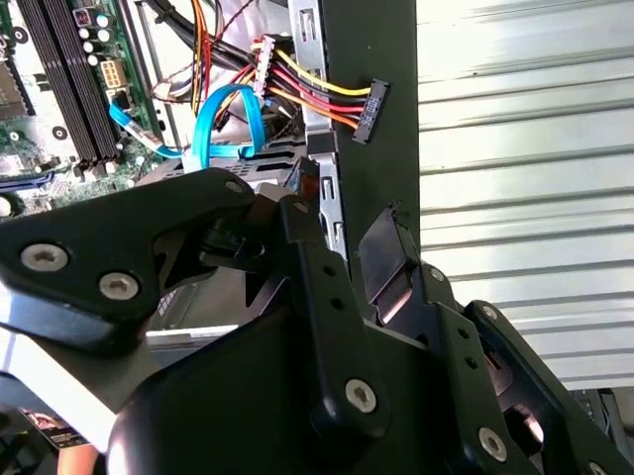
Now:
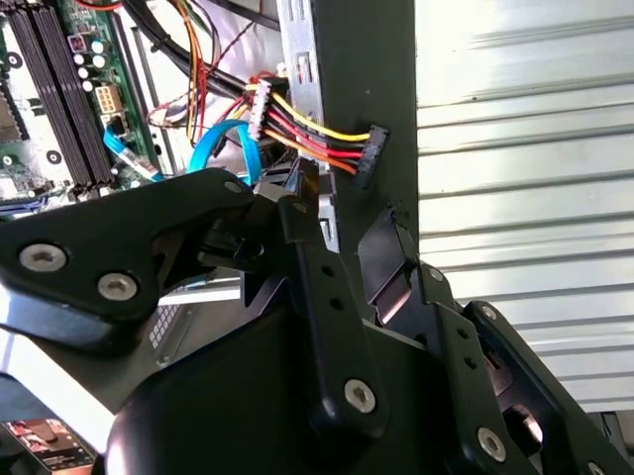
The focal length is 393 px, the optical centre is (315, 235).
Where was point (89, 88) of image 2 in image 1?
[94, 62]
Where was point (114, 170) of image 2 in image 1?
[119, 146]
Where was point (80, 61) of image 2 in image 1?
[85, 36]
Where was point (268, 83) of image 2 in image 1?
[273, 39]
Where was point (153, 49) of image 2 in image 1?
[157, 21]
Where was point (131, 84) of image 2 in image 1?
[135, 59]
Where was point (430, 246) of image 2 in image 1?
[430, 223]
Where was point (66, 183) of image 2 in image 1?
[72, 159]
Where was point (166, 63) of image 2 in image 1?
[170, 35]
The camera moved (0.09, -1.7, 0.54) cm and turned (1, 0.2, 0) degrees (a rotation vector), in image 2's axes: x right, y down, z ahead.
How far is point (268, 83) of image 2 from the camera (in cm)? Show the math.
Same point in image 1: (273, 39)
Lens distortion: small
Corrected for the turn = (273, 39) rotated by (-1, -0.2, 0) degrees = (272, 47)
Parallax in y = 47 - 83 = -36 px
Pixels from centre = 47 - 235 = -188 px
Depth = (focal length · move down - pixels from centre · move ahead) / parallax = (393 · (-1.7) - (-188) · 0.54) / (-36) = (-668.1 - (-101.52)) / (-36) = -566.58 / (-36) = 15.7 cm
